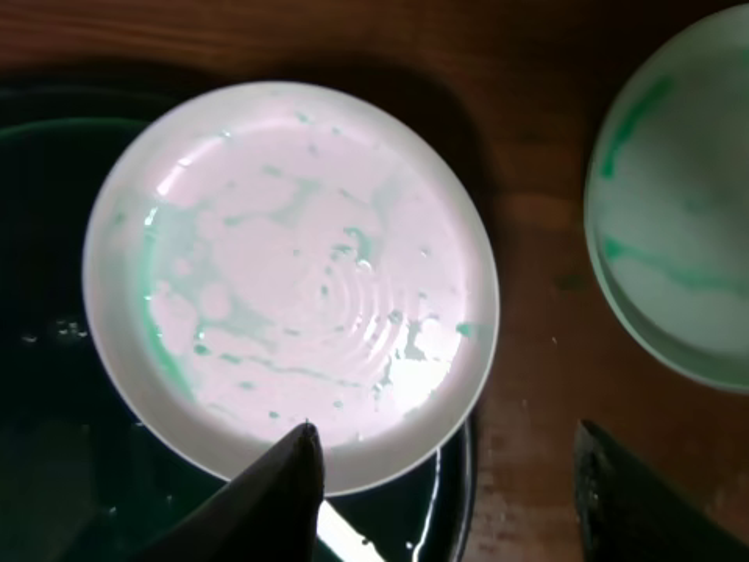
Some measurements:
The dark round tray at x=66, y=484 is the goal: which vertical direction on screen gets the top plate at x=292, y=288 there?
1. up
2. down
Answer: 2. down
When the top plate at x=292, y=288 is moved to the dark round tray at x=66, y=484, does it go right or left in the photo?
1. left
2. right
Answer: 1. left
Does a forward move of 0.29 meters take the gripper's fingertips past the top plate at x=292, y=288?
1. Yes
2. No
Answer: 1. Yes
